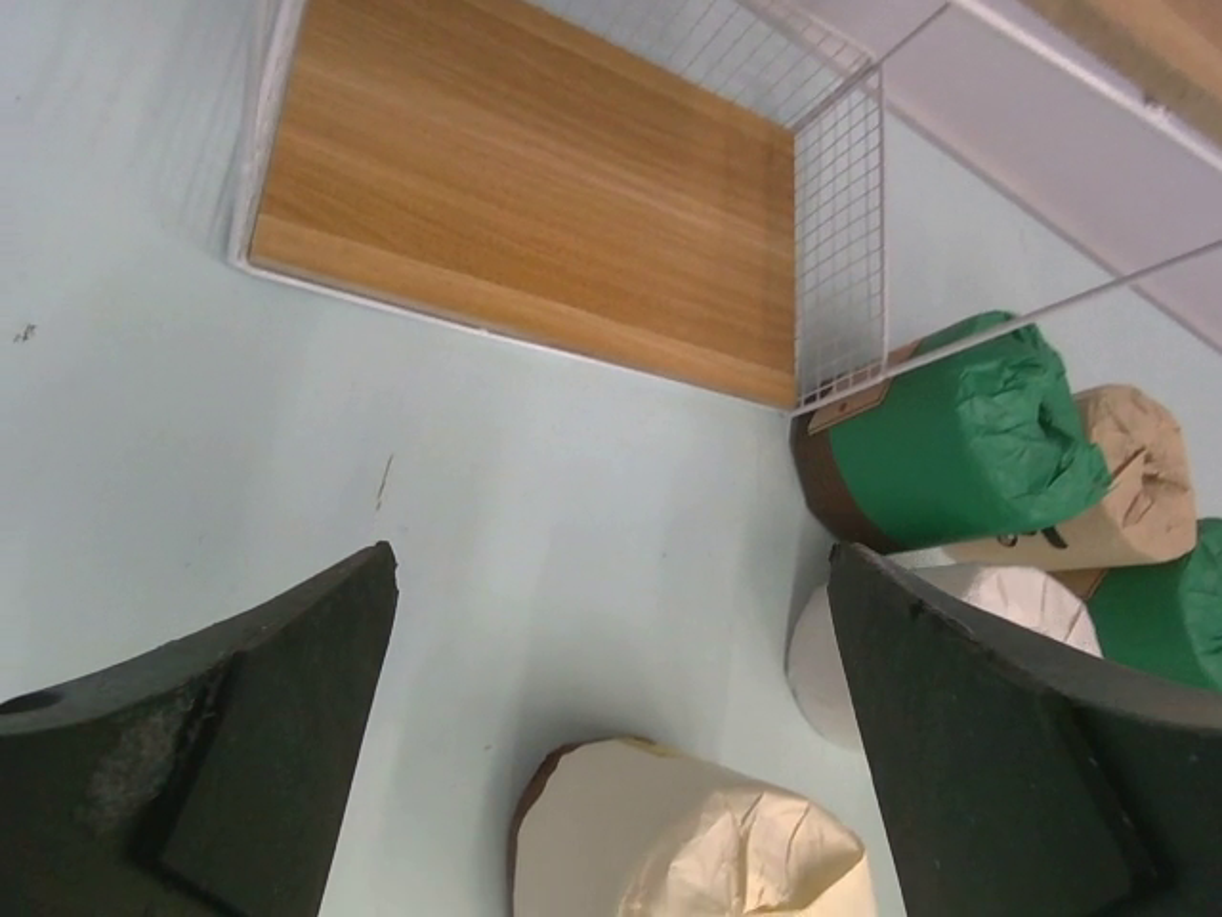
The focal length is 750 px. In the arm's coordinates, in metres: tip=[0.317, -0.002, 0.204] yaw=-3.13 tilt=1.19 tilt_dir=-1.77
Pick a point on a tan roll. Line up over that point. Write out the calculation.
Tan roll: pixel (1142, 524)
Going straight down, the gripper lands at: (398, 610)
Error right in the image ≈ 0.368 m
Error up in the image ≈ 0.047 m
Image right, in the arm's axes = (cos(yaw), sin(yaw)) = (cos(-3.13), sin(-3.13)) = (-1.000, -0.012)
Image up, in the arm's axes = (-sin(yaw), cos(yaw)) = (0.012, -1.000)
Move = error right * image right + error up * image up = 0.368 * (-1.000, -0.012) + 0.047 * (0.012, -1.000) = (-0.367, -0.051) m
New position = tip + move = (0.317, -0.002) + (-0.367, -0.051) = (-0.050, -0.053) m
Distance to move = sqrt((-0.367)^2 + (-0.051)^2) = 0.371 m
Lined up before moving (within 0.02 m)? 0.371 >= 0.02, so no
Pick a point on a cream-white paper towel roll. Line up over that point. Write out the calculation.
Cream-white paper towel roll: pixel (1024, 597)
Going straight down, the gripper lands at: (398, 610)
Error right in the image ≈ 0.264 m
Error up in the image ≈ 0.006 m
Image right, in the arm's axes = (cos(yaw), sin(yaw)) = (cos(-3.13), sin(-3.13)) = (-1.000, -0.012)
Image up, in the arm's axes = (-sin(yaw), cos(yaw)) = (0.012, -1.000)
Move = error right * image right + error up * image up = 0.264 * (-1.000, -0.012) + 0.006 * (0.012, -1.000) = (-0.264, -0.009) m
New position = tip + move = (0.317, -0.002) + (-0.264, -0.009) = (0.053, -0.011) m
Distance to move = sqrt((-0.264)^2 + (-0.009)^2) = 0.264 m
Lined up before moving (within 0.02 m)? 0.264 >= 0.02, so no
